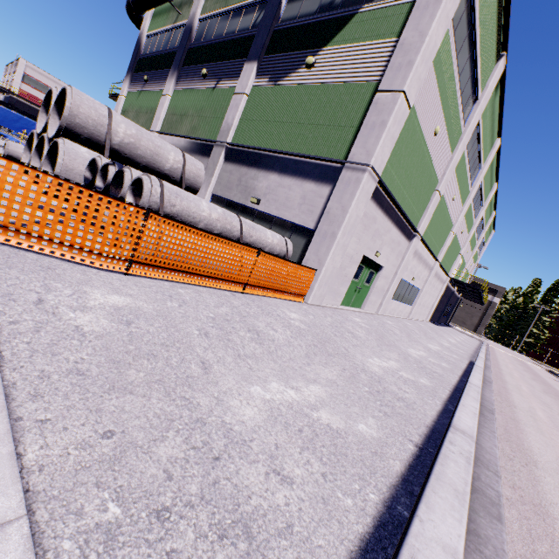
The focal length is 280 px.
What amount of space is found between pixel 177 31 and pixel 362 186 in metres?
20.4

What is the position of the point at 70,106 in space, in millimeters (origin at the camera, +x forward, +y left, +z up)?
(9227, 6906, 5695)

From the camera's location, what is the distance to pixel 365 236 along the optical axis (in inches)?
452

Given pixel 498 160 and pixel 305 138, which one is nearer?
pixel 305 138

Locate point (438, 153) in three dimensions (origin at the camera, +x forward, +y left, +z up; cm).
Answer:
(1363, -773, 616)

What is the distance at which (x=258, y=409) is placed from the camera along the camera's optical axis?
11.1 feet

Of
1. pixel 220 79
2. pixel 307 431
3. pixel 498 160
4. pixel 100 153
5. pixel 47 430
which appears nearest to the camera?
pixel 47 430

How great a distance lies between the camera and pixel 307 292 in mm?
9602

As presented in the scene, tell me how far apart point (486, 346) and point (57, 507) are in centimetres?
4088

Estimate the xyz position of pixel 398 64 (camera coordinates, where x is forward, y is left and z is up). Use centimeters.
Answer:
(917, -391, 707)

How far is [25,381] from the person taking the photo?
2418 mm

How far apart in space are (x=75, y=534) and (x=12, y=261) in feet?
12.0

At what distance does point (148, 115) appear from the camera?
2023cm

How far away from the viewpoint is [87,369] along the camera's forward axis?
2801 millimetres

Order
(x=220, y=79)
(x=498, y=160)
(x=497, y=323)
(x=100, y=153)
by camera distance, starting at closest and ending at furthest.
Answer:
(x=100, y=153) → (x=220, y=79) → (x=498, y=160) → (x=497, y=323)

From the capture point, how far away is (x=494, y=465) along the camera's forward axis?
13.1 feet

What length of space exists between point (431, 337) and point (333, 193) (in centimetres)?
1328

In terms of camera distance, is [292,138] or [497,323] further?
[497,323]

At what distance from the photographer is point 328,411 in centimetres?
405

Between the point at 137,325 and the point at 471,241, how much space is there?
35725mm

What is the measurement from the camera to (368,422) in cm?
424

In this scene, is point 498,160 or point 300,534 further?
point 498,160

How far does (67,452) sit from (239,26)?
20215 mm
